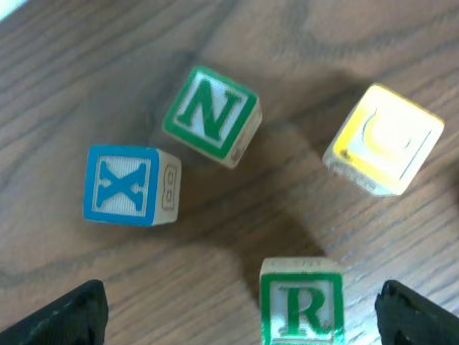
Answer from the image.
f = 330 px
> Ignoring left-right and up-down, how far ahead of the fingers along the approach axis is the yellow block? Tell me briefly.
4.2 cm in the pointing direction.
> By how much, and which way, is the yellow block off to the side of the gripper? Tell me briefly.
5.3 cm right or so.
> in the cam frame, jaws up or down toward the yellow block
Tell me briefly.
Should be up.
